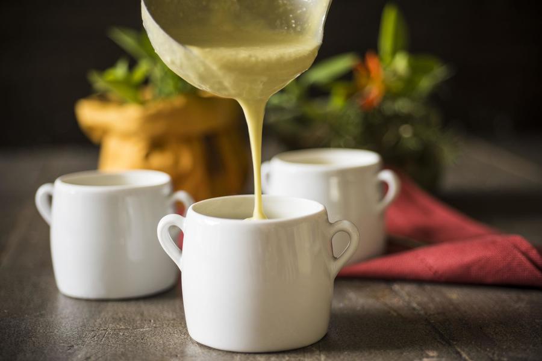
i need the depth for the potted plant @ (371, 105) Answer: 37.4 inches
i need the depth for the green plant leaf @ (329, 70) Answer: 39.6 inches
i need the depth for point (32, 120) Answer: 53.2 inches
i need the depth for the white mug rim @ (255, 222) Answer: 26.5 inches
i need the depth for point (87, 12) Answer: 51.9 inches
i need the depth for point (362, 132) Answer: 37.8 inches
